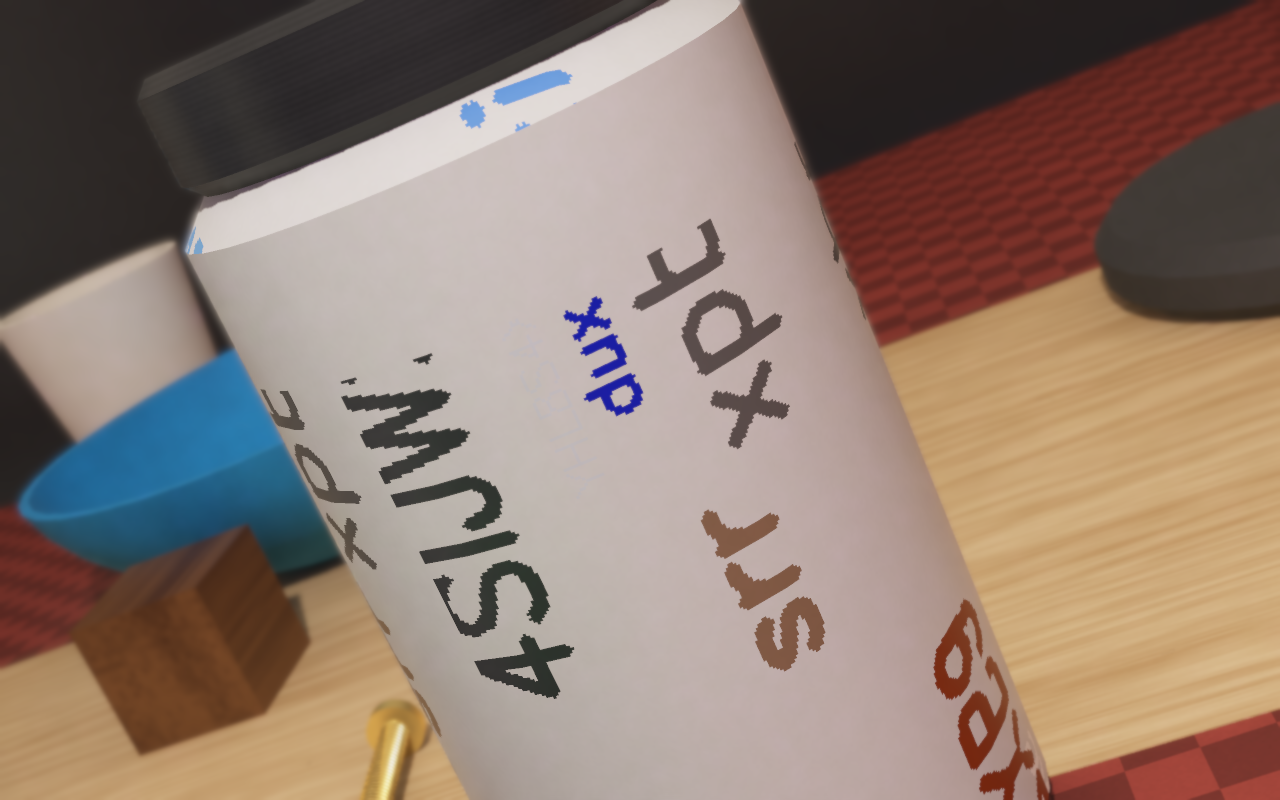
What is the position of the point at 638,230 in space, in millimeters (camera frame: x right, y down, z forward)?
(0, -18, 181)

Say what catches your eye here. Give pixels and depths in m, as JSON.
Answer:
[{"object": "bolt", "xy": [391, 745], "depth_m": 0.324}]

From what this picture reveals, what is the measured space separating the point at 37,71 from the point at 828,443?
708 mm

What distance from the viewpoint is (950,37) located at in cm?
77.9

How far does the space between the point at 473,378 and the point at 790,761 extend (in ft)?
0.191

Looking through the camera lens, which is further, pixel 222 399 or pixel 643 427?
pixel 222 399

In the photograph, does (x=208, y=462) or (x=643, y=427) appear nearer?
(x=643, y=427)

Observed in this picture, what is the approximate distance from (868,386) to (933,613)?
0.095 ft

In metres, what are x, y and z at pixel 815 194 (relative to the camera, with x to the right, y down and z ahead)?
(0.021, -0.025, 0.208)

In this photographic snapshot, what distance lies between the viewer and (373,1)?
17.2 cm

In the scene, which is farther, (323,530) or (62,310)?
(62,310)

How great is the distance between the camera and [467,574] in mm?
192

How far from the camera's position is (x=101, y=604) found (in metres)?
0.398

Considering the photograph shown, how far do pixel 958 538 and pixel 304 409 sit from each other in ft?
0.542

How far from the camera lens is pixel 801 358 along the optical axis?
0.193 m

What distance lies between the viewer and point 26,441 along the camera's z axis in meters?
0.875

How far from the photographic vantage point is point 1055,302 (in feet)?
1.391

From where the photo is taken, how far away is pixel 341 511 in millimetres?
200
